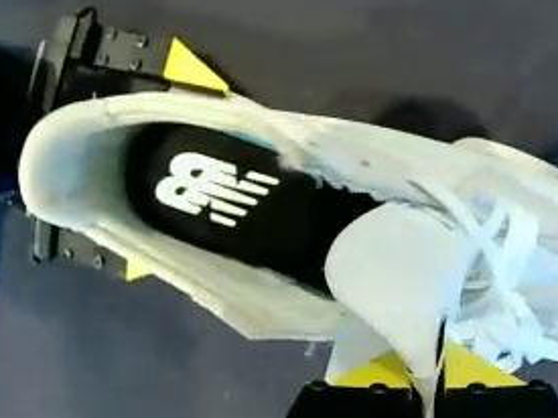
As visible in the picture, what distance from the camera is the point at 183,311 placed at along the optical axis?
0.883ft

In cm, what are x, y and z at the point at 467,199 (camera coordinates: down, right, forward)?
(-0.3, 6.0, 12.8)

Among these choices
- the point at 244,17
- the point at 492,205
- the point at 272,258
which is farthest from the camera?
the point at 244,17

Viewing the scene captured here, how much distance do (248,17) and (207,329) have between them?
0.19 meters

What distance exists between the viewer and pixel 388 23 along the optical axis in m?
0.21

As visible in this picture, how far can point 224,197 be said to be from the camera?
0.21 metres

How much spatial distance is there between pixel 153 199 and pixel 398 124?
0.14 metres

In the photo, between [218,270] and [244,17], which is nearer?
[218,270]

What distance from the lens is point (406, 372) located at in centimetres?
10.4

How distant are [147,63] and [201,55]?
4.7 cm

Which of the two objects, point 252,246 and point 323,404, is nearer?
point 323,404

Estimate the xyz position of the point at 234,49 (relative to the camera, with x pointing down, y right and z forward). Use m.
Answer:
(-0.090, -0.030, 0.238)

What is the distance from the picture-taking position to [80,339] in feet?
0.98

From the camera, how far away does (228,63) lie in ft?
0.79

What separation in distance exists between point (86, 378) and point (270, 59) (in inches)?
10.86

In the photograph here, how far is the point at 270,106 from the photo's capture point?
0.24 metres

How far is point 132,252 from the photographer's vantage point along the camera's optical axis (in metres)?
0.18

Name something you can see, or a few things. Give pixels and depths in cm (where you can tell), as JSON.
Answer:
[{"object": "black insole", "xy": [230, 195], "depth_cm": 20.9}, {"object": "white shoe tongue", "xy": [398, 274]}]
